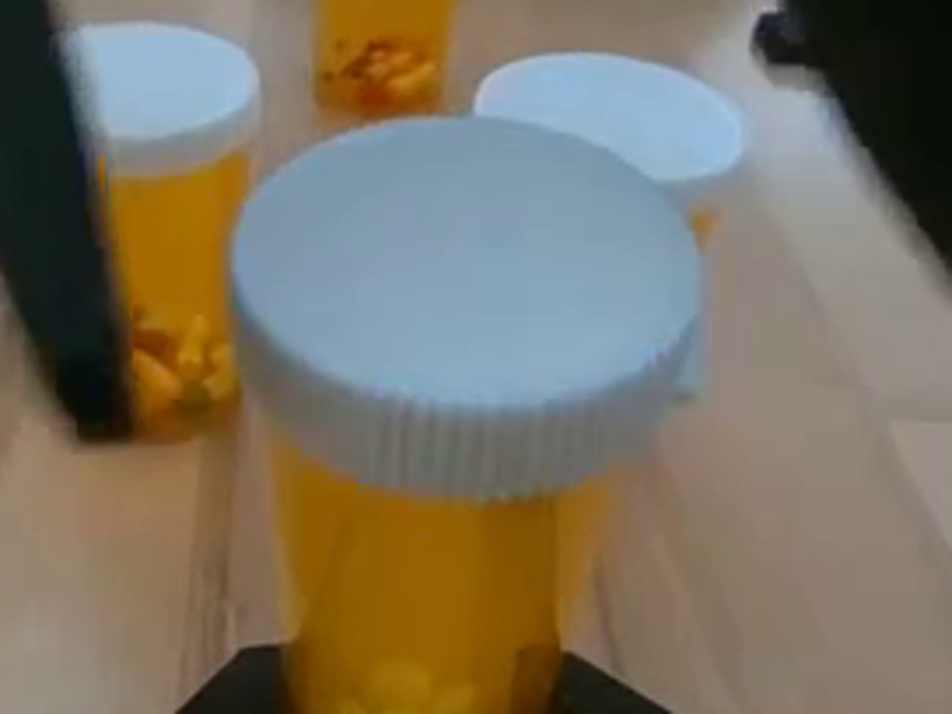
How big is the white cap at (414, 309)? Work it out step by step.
Physical size ≈ 2.3 cm
Edges: (236, 309), (694, 309)
Size in pixels = 694 − 236 = 458 px
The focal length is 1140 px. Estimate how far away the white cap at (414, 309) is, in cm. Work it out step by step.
Distance = focal length × physical size ÷ size in pixels = 1140 × 2.3 ÷ 458 = 5.7 cm
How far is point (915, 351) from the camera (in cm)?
25.0
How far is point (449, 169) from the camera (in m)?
0.065
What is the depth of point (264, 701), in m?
0.093
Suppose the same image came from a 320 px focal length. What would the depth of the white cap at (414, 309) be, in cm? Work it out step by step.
Distance = focal length × physical size ÷ size in pixels = 320 × 2.3 ÷ 458 = 1.6 cm
